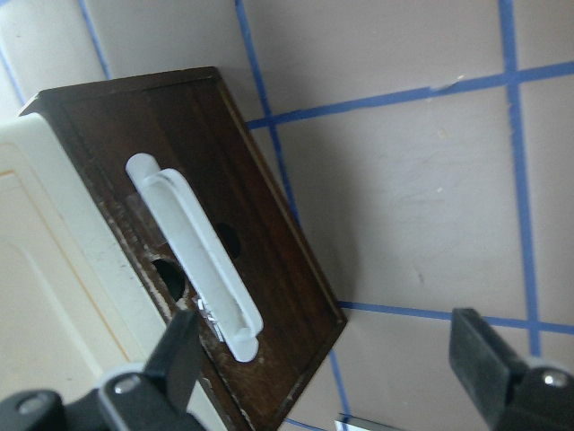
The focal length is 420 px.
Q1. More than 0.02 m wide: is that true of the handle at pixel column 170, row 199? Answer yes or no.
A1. Yes.

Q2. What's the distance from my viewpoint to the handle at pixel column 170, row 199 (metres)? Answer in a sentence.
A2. The depth of the handle at pixel column 170, row 199 is 0.346 m.

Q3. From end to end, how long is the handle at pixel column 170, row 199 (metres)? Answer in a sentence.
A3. From one end to the other, the handle at pixel column 170, row 199 is roughly 0.202 m.

